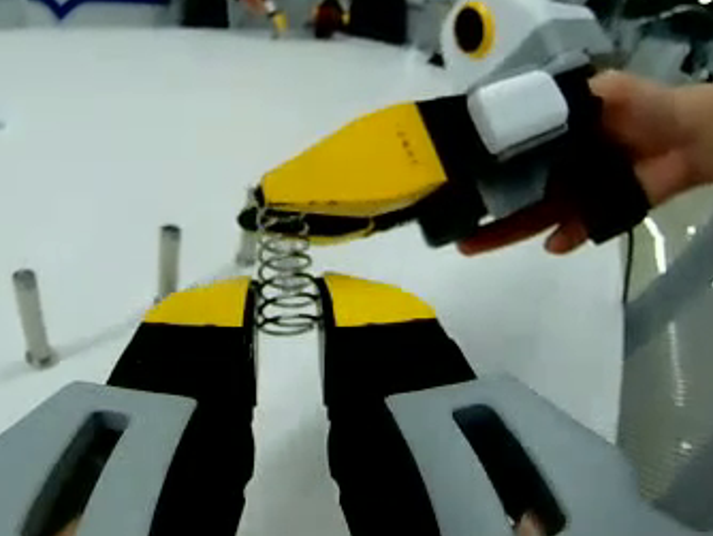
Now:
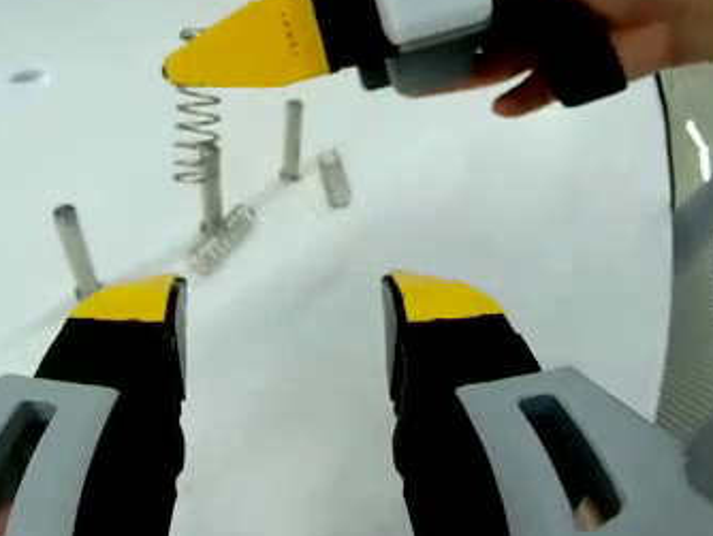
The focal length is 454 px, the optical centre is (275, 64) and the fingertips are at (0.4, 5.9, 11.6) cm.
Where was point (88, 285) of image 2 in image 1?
[40, 350]
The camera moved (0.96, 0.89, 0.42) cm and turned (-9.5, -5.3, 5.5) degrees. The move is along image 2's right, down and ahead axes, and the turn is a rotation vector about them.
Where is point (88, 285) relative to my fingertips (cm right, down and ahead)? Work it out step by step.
Match in image 1: (40, 350)
Lens distortion: too large to triangulate
Depth: about 19.2 cm
Right of the camera: about -9.3 cm
Down from the camera: about 10.9 cm
Offset = (right, down, depth) - fingertips = (-9.3, 10.9, 19.2) - (0.4, 5.9, 11.6) = (-9.7, 5.0, 7.6) cm
Would closing now pinch that exact spot? no
